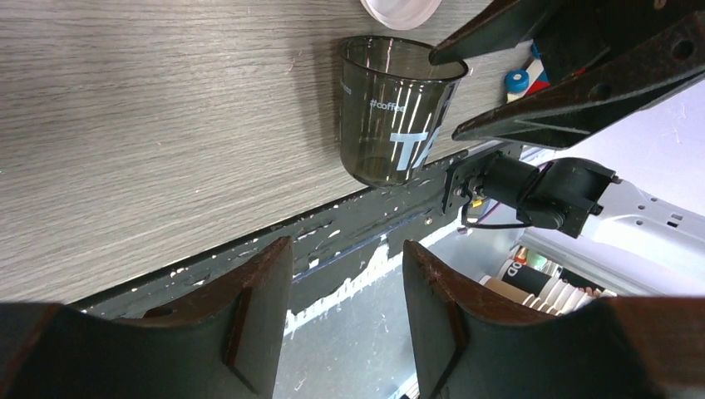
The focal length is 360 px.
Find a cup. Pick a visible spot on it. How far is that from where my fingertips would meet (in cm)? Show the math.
Where the fingertips would meet: at (346, 245), depth: about 14.9 cm
Cup: at (397, 87), depth: about 20.8 cm
Forward = object depth - fingertip depth = 20.8 - 14.9 = 5.9 cm
Right of the fingertips: about 2.9 cm
Down from the fingertips: about -8.4 cm
Total distance = sqrt(forward^2 + right^2 + down^2) = sqrt(5.9^2 + 2.9^2 + (-8.4)^2) = 10.7 cm
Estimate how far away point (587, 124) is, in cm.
21.0
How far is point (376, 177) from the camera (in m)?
0.257
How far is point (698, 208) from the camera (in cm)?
59.0
